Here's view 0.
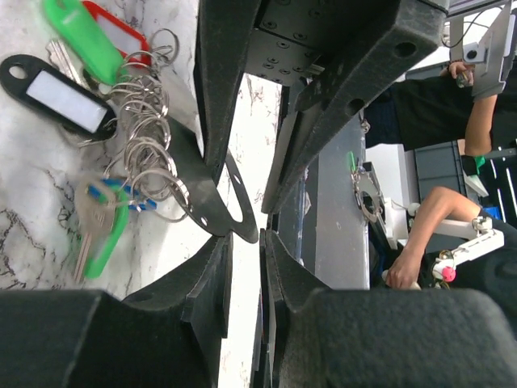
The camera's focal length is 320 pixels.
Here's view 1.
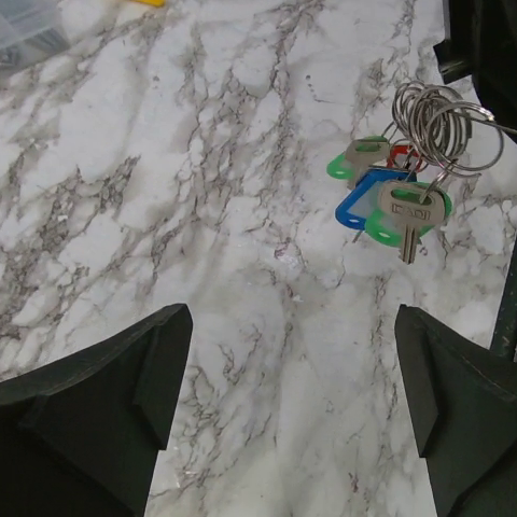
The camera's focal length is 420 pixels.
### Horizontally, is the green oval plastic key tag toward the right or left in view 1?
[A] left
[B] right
[B] right

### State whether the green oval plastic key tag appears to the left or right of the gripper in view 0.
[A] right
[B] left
[B] left

